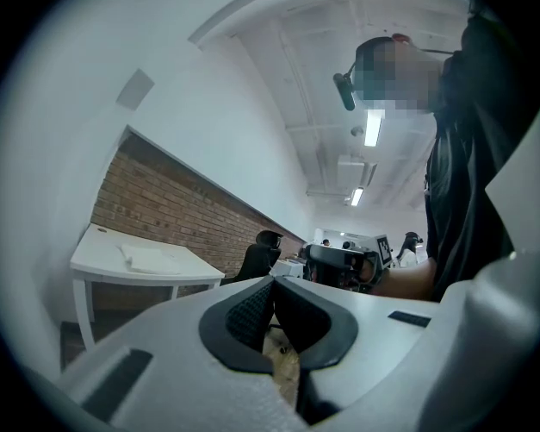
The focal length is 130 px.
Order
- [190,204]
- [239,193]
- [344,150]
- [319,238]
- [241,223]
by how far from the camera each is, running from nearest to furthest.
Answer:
[190,204], [239,193], [241,223], [344,150], [319,238]

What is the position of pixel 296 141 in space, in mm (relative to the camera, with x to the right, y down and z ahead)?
(577, -1616, 2554)

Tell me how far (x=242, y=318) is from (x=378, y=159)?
3531mm

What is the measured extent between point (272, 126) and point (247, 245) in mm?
1918

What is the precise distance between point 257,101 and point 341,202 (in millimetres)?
4347

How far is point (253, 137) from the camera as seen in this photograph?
1.500m

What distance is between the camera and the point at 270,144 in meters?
1.868

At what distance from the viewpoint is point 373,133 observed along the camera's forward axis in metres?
1.431

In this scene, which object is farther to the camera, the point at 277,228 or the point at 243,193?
the point at 277,228

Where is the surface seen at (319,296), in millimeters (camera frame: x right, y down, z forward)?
(32, 53, 74)

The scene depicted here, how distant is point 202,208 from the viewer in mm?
1211

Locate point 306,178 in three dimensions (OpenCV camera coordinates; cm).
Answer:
(111.1, -114.1, 381.1)

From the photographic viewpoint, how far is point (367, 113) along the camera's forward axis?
1.206 meters

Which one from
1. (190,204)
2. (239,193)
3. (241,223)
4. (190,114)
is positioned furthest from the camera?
(241,223)

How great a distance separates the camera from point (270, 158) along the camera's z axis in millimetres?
1902

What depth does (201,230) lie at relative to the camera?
1232 mm

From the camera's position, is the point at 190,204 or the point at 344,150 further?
the point at 344,150

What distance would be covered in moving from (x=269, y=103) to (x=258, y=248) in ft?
6.892

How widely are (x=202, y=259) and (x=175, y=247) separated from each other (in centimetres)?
38.5

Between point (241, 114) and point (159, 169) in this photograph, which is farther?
point (241, 114)

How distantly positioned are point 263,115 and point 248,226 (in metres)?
1.637

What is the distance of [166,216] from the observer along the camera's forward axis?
909mm

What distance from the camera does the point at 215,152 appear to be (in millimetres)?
1083
